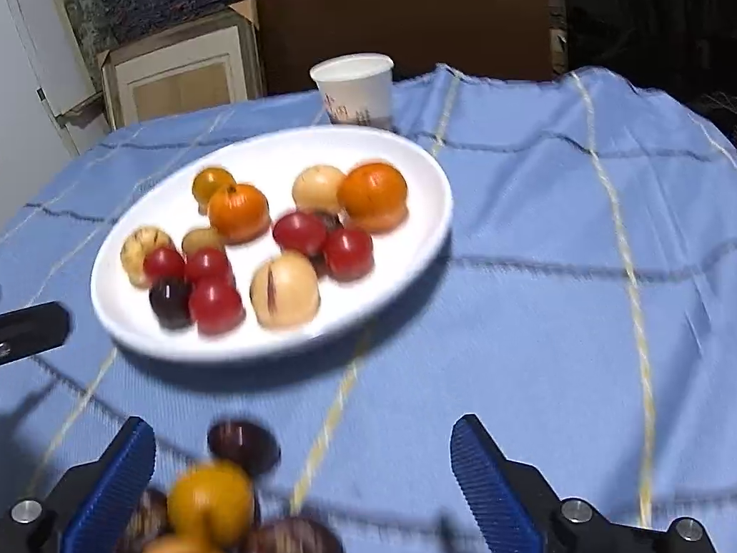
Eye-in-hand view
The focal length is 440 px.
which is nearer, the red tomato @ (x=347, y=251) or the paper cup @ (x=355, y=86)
red tomato

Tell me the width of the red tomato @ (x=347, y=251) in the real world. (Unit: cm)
2.8

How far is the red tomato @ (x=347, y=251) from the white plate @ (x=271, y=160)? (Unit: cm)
17.3

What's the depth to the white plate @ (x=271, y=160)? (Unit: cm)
38.3

